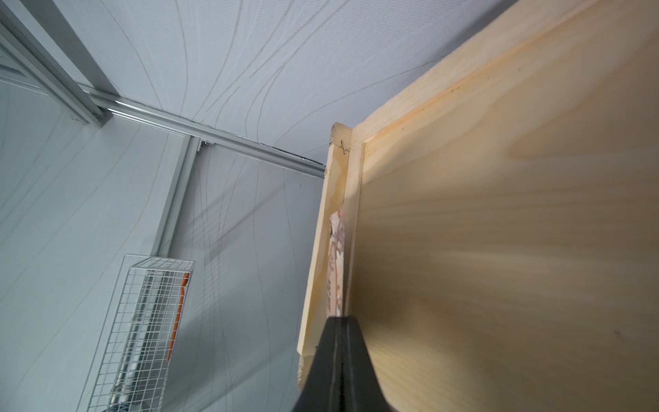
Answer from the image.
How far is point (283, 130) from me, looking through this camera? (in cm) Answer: 52.4 cm
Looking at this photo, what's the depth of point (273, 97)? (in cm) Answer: 41.4 cm
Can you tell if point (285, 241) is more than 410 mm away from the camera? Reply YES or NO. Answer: YES
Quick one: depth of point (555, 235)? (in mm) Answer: 70 mm
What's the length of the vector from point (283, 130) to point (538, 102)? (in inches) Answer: 19.4 in
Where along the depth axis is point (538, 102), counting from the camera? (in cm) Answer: 8.3 cm
